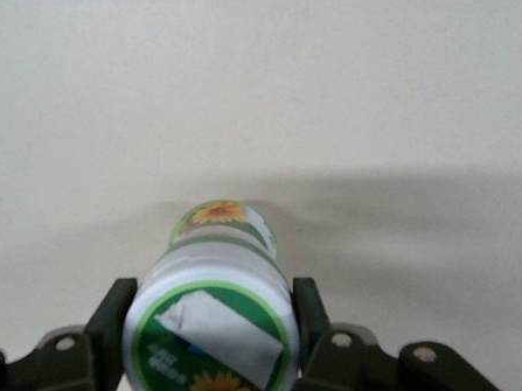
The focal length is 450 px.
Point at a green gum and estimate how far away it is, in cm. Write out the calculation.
Pixel: (211, 326)
Opposite edges: (129, 309), (292, 309)
Size in the image = 292 - 129 = 163 px
Physical size ~ 4.6 cm
Distance = focal length * physical size / size in the image = 450 * 4.6 / 163 = 12.7 cm
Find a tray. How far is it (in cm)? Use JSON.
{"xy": [426, 69], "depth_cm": 23.8}
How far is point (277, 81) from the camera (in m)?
0.241
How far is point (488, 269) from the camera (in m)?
0.244
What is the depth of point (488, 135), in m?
0.239
